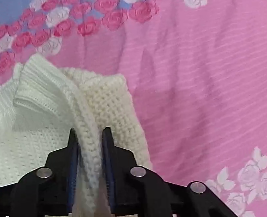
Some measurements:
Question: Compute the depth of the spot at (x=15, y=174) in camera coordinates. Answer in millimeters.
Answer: about 143 mm

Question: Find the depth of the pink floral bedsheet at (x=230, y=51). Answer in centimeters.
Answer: about 17.9 cm

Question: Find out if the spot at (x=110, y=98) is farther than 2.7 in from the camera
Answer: yes

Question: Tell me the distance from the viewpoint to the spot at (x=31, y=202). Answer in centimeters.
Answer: about 5.9 cm

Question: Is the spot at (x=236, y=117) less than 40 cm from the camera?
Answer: yes

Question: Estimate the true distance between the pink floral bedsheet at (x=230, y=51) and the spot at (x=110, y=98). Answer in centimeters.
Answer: about 13.4 cm

